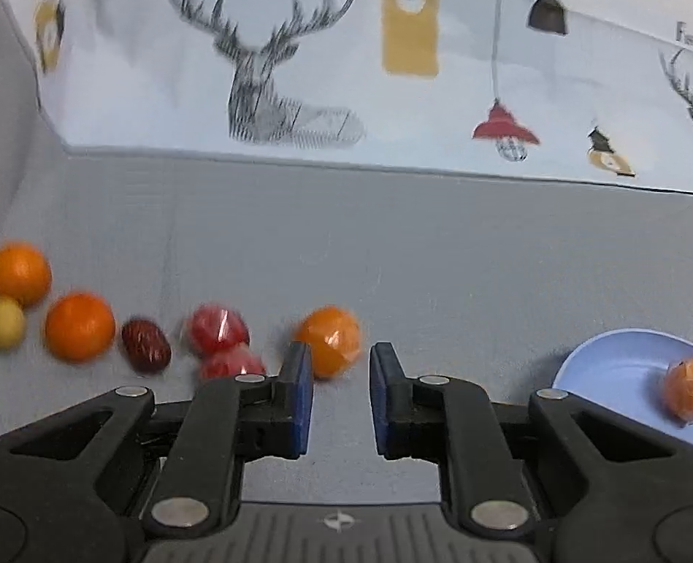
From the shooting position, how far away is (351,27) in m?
0.50

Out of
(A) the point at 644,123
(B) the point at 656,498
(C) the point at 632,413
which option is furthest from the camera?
(A) the point at 644,123

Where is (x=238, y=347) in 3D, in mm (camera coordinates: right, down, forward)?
(-52, 33, 260)

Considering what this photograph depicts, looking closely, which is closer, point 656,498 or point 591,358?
point 656,498

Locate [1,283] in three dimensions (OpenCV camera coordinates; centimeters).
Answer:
(-18.7, 0.6, 25.4)

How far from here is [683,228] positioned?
1.629 feet

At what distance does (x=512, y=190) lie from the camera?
0.48 m

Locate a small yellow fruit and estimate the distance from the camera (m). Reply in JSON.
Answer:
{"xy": [2, 323], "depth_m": 0.243}

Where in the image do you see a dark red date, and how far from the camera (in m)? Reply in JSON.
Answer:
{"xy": [146, 345], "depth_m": 0.260}

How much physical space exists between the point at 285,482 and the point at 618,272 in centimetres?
32.6

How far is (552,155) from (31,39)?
0.50 meters

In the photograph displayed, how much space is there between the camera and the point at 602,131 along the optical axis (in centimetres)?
57.6

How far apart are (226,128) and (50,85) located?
0.513 ft

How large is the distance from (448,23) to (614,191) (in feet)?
0.82

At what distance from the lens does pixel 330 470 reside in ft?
0.82

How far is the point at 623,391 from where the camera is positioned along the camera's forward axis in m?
0.31

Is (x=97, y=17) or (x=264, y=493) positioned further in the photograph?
(x=97, y=17)

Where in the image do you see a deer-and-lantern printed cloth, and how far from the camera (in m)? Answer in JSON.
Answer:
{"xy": [433, 42], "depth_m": 0.517}

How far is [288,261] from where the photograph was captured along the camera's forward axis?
354 mm

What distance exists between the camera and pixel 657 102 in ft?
1.98

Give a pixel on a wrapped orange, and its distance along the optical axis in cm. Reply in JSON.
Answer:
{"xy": [331, 338], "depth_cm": 27.6}
